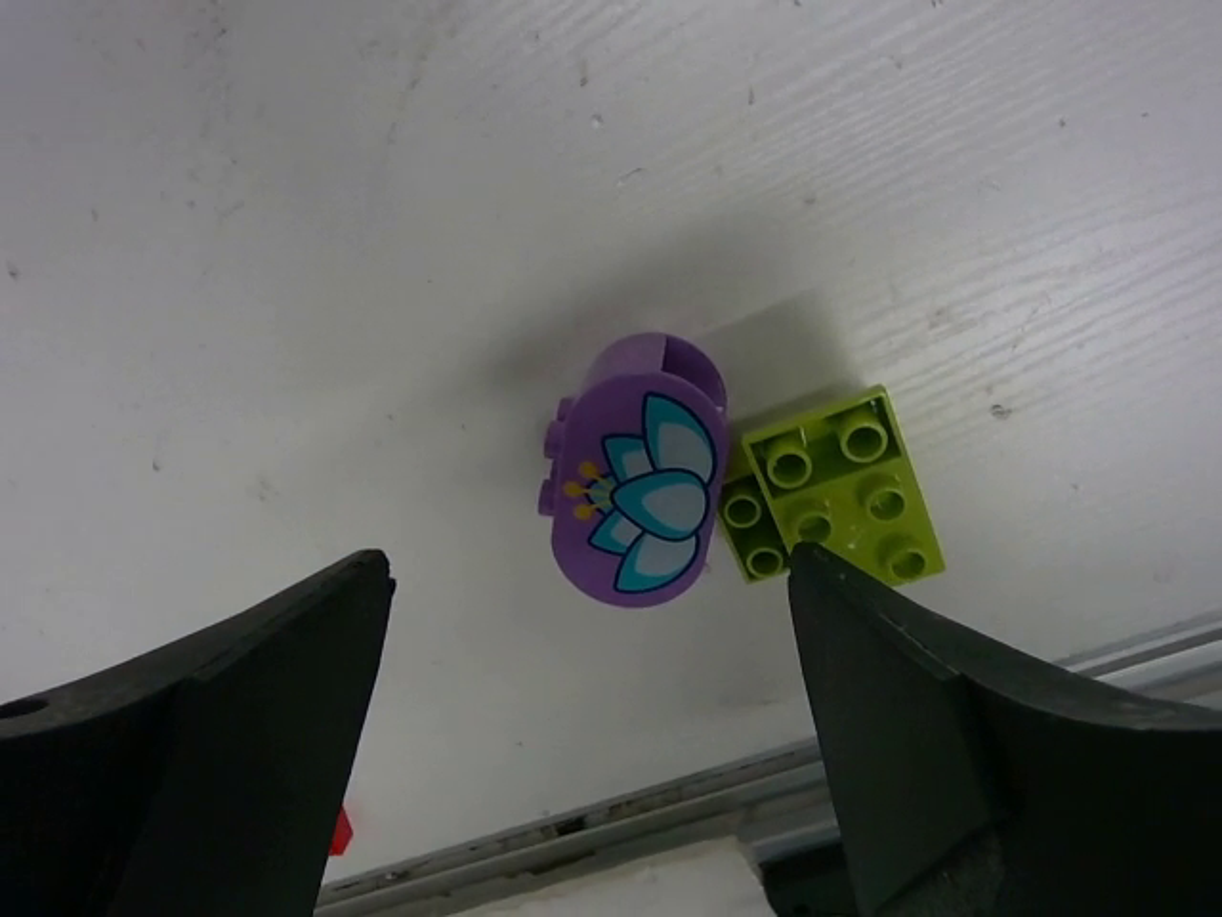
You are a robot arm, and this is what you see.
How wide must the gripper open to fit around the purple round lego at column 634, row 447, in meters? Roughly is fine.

~0.04 meters.

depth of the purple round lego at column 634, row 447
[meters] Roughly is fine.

~0.17 meters.

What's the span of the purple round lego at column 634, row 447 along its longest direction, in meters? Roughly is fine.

~0.07 meters.

